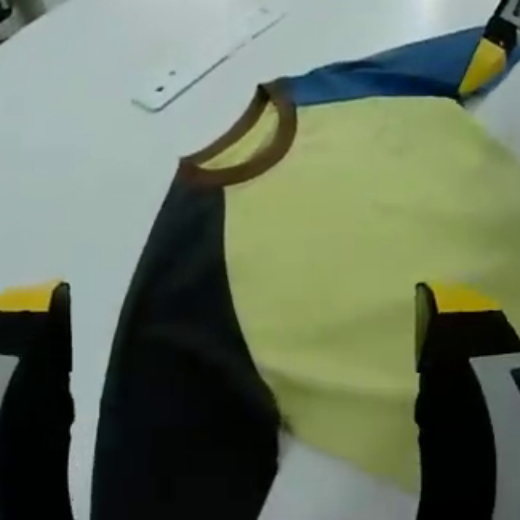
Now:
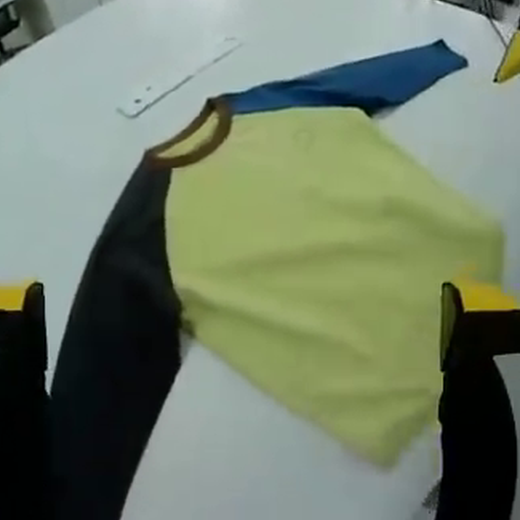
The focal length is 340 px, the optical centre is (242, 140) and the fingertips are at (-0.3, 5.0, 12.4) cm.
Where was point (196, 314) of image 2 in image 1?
[293, 404]
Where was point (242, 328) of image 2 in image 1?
[354, 412]
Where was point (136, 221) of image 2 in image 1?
[184, 265]
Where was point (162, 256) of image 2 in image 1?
[232, 323]
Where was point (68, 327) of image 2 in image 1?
[101, 411]
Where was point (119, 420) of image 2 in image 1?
out of view
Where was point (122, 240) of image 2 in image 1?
[167, 296]
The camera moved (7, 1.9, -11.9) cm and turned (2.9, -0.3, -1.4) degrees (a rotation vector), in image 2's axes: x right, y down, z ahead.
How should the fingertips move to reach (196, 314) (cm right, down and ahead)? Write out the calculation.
Match in image 1: (293, 404)
Lens distortion: too large to triangulate
Depth ≈ 27.5 cm
Right of the camera ≈ -4.2 cm
Down from the camera ≈ 15.6 cm
Offset = (right, down, depth) − fingertips = (-4.2, 15.6, 27.5) − (-0.3, 5.0, 12.4) = (-3.9, 10.6, 15.1) cm
Between the fingers? no
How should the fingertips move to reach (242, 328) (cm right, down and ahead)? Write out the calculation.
Match in image 1: (354, 412)
Lens distortion: too large to triangulate
Depth ≈ 26.1 cm
Right of the camera ≈ 0.0 cm
Down from the camera ≈ 16.2 cm
Offset = (right, down, depth) − fingertips = (0.0, 16.2, 26.1) − (-0.3, 5.0, 12.4) = (0.3, 11.2, 13.7) cm
Between the fingers? no
